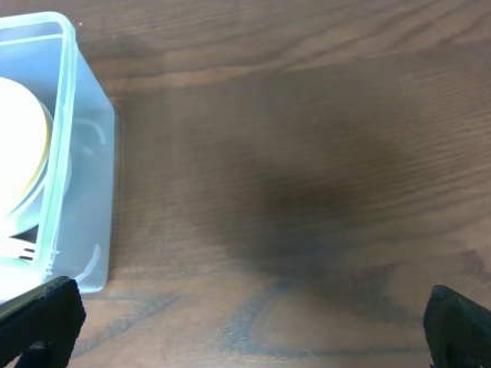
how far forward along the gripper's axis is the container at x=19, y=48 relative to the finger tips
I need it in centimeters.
19.4 cm.
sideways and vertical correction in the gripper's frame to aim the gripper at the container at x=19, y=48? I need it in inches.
6.4 in to the left; 2.0 in up.
